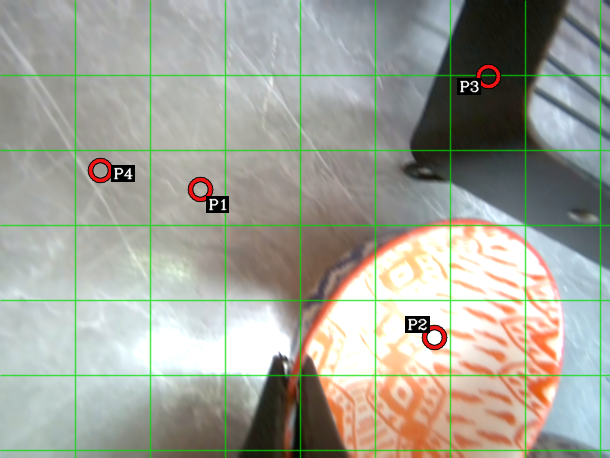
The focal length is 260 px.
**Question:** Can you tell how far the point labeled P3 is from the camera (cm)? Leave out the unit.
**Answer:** 8.2

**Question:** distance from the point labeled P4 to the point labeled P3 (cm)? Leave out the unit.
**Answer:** 15.2

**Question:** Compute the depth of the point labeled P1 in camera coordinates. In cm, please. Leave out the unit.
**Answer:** 12.0

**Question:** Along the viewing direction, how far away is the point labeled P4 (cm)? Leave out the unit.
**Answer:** 10.9

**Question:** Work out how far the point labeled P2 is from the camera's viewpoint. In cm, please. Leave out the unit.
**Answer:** 13.3

